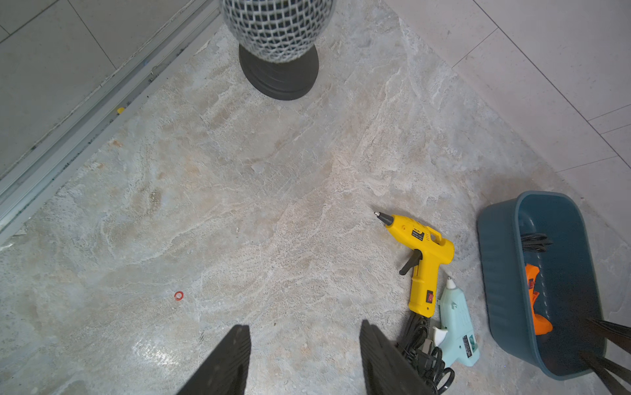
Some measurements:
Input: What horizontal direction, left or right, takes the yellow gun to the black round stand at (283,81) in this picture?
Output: left
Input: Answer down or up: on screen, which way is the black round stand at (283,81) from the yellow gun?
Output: up
